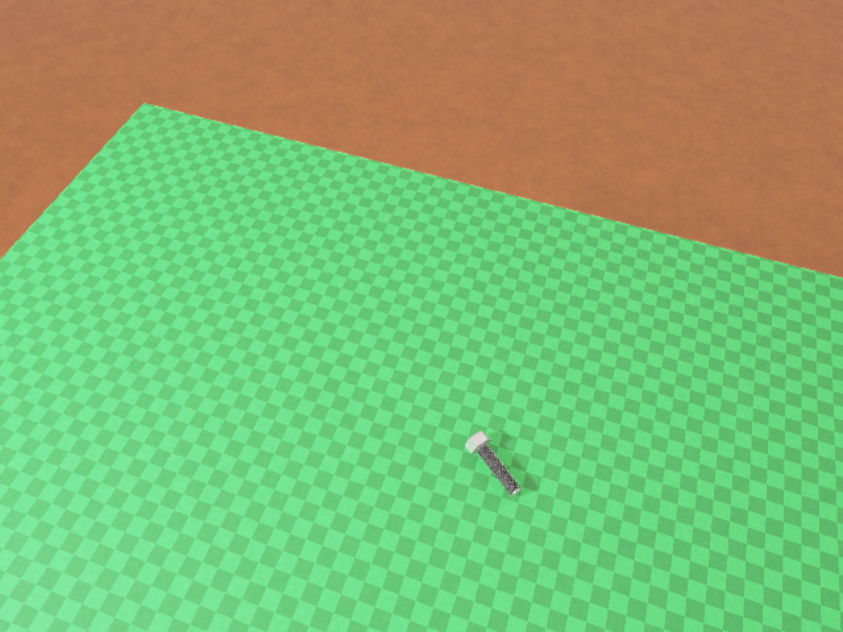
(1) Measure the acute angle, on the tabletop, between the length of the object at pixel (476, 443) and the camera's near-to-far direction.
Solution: 35 degrees
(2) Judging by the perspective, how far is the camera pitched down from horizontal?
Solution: 57 degrees
